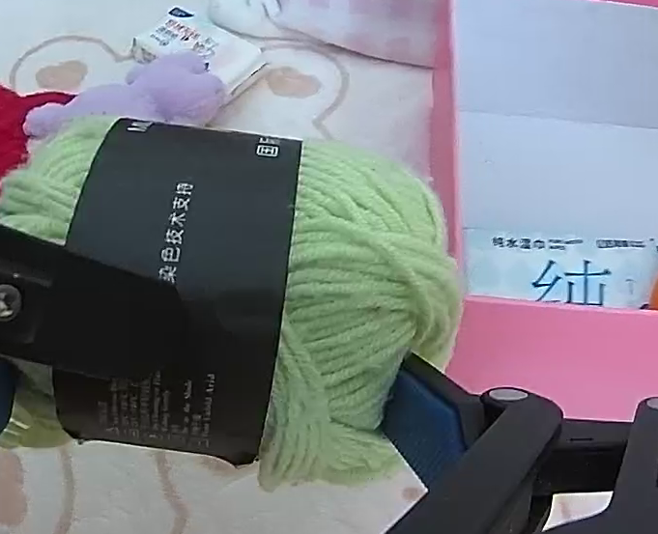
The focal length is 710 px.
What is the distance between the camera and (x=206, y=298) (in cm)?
11.9

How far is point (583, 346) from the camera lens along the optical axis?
0.254 metres

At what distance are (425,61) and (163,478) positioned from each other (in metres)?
0.297

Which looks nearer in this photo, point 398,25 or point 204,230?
point 204,230

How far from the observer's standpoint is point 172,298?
0.116m

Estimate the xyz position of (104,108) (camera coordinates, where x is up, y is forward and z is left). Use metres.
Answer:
(0.091, 0.391, 0.127)

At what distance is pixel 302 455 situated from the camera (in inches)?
5.14

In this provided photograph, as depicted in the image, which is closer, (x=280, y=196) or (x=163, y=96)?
(x=280, y=196)

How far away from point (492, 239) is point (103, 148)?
0.263m

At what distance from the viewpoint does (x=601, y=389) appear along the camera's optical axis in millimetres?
281

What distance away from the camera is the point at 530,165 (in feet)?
1.342

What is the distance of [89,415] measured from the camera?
0.125 metres

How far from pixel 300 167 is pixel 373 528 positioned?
0.207 m

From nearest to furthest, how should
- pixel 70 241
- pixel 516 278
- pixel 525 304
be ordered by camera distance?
pixel 70 241
pixel 525 304
pixel 516 278

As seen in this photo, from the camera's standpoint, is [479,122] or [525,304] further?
[479,122]

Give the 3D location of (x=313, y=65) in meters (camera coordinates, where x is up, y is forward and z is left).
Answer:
(0.129, 0.450, 0.008)

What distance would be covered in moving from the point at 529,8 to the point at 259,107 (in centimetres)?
17.4

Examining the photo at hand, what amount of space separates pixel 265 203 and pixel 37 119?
0.334 metres

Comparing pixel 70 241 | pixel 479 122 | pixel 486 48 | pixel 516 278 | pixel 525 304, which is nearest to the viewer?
pixel 70 241

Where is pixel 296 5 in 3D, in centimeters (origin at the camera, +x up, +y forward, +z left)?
(16.7, 44.1, 1.8)

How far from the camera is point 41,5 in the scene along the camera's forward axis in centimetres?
47.9

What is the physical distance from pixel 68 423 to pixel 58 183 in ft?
0.151

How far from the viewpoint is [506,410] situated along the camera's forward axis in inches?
3.87
